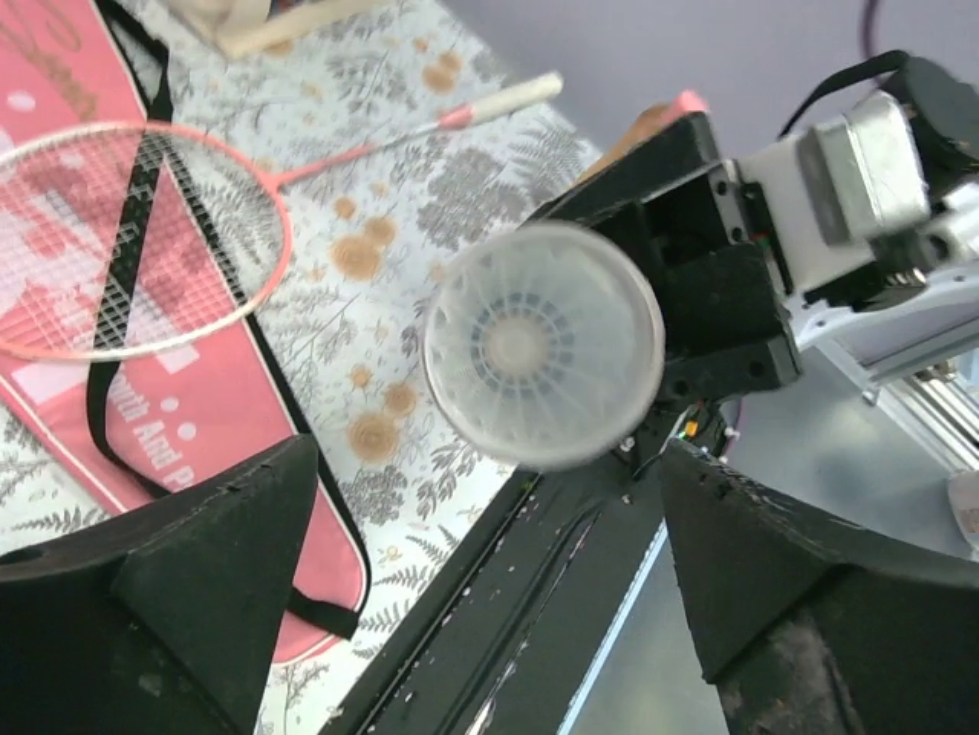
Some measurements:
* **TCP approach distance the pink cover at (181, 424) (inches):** 6.2
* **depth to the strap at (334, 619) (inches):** 15.5
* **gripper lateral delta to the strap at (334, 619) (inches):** 4.1 to the left
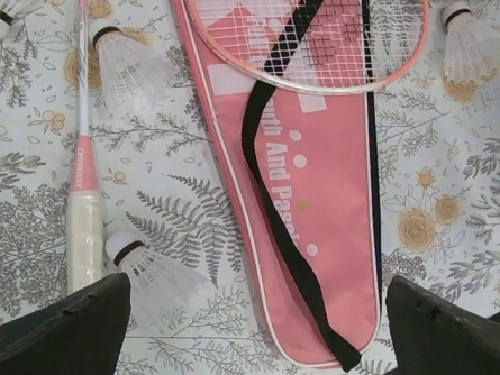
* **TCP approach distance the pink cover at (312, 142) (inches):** 8.9
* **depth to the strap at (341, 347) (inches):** 14.0
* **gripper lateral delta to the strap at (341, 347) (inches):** 2.6 to the right
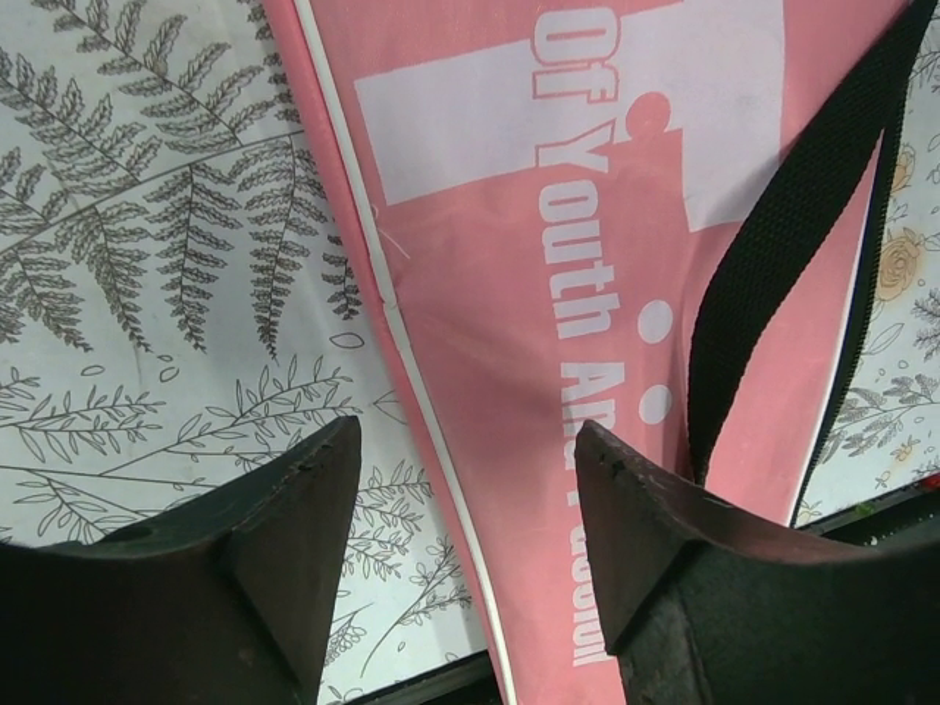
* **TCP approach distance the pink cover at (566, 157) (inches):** 1.8
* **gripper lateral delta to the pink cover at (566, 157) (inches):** 1.0 to the right
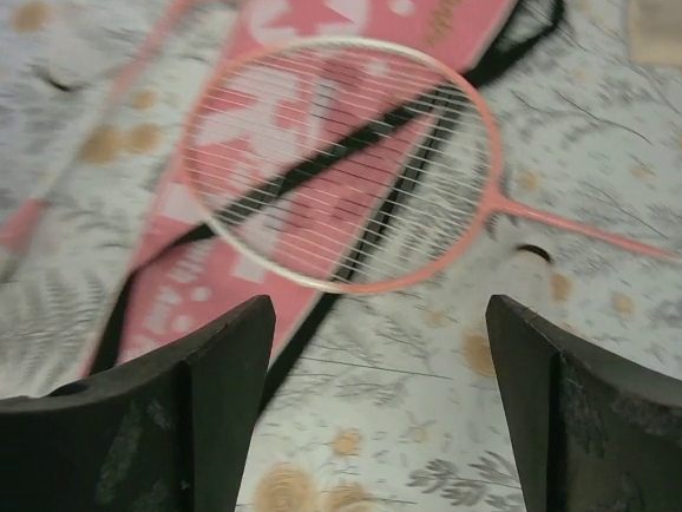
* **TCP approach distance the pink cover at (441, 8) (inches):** 12.1
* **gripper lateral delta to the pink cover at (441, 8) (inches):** 2.0 to the right
